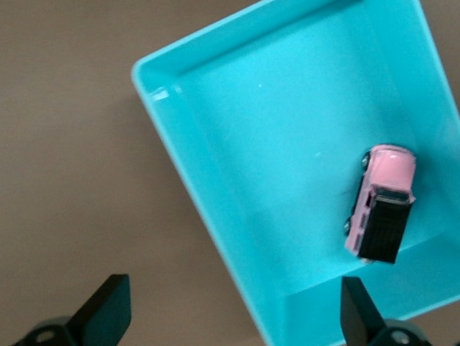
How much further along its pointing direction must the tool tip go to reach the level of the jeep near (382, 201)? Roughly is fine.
21 centimetres

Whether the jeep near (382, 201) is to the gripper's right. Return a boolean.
True

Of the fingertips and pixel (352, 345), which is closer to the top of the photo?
The fingertips

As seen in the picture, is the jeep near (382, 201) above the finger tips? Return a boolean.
True

